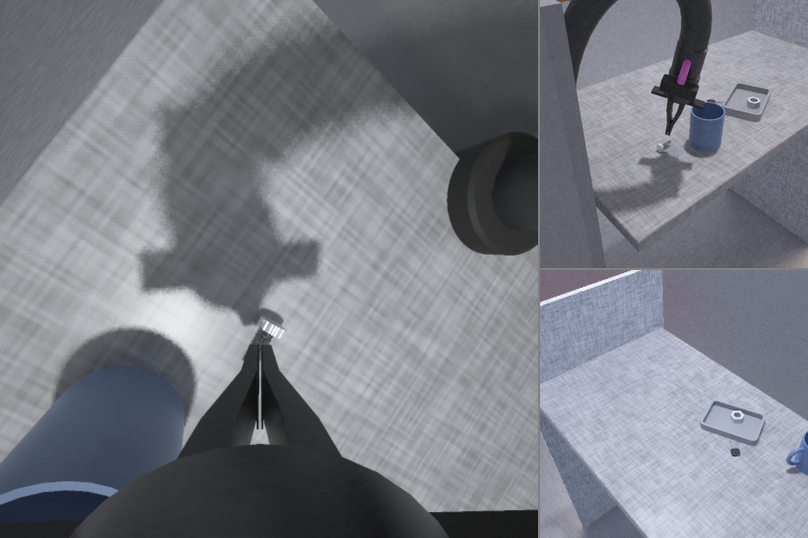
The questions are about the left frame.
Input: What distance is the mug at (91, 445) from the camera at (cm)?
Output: about 10.5 centimetres
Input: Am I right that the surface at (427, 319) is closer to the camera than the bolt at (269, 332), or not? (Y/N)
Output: N
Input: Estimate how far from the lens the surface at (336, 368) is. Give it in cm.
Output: about 20.7 centimetres
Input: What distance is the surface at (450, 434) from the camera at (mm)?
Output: about 239 millimetres
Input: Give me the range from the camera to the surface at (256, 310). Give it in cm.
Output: about 18.8 centimetres
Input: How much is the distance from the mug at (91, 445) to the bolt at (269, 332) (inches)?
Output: about 3.9 inches
